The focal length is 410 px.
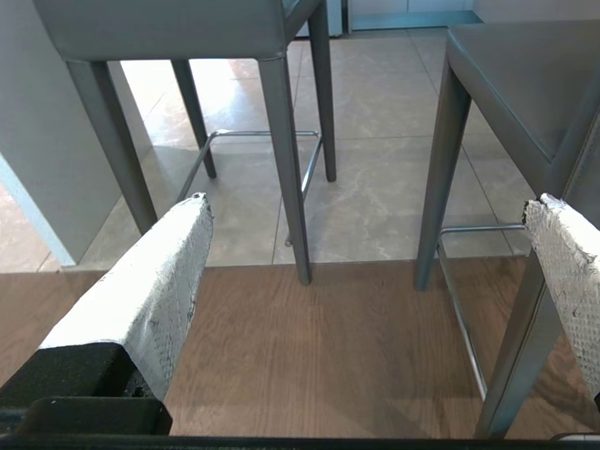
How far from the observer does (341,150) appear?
4.474ft

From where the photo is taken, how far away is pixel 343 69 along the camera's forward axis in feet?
6.245

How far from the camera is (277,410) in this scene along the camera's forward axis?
2.428ft

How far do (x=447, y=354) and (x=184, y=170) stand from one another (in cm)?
98.7

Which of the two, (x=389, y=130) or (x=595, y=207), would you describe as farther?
(x=389, y=130)

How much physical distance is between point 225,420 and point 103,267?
54.3 centimetres

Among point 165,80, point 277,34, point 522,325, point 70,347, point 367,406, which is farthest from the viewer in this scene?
point 165,80

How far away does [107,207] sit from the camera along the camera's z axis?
120.2 centimetres

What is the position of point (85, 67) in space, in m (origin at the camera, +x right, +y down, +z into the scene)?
(-0.342, -0.254, 0.679)

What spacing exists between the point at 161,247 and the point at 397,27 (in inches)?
97.30

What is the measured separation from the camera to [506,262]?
3.061 feet

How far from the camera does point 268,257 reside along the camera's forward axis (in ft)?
3.361

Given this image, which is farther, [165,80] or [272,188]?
[165,80]

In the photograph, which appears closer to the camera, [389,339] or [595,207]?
[595,207]

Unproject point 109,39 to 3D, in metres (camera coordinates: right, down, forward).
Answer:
(-0.284, -0.280, 0.632)

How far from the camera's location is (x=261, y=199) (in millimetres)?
1199

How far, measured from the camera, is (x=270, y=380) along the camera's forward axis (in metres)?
0.783

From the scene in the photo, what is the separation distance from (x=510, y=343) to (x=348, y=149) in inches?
41.32

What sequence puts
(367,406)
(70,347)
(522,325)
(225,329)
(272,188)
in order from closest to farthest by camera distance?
(70,347)
(522,325)
(367,406)
(225,329)
(272,188)

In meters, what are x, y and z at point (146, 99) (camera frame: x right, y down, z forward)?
(-0.650, -0.536, 1.789)

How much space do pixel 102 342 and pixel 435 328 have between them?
835mm

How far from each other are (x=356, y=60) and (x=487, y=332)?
155.9 cm

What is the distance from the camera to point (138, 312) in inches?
3.40
